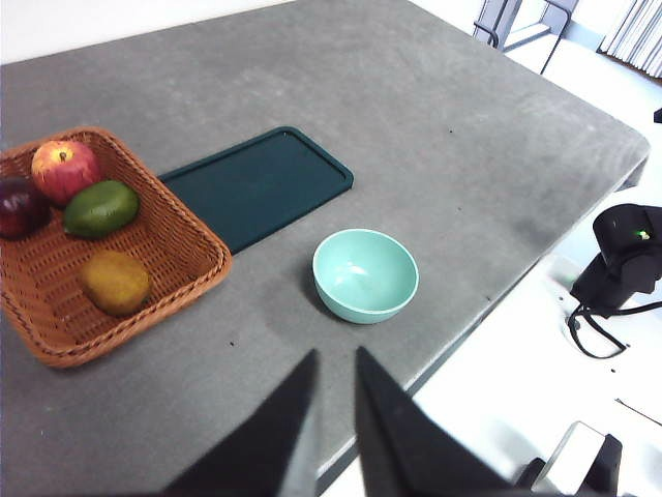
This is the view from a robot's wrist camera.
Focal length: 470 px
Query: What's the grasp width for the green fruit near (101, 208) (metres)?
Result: 0.054 metres
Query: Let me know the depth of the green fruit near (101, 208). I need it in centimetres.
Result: 51.5 centimetres
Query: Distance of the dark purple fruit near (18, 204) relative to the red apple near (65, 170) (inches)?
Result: 2.3 inches
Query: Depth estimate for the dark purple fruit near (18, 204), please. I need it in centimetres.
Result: 49.5 centimetres
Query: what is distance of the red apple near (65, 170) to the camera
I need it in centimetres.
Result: 51.9 centimetres
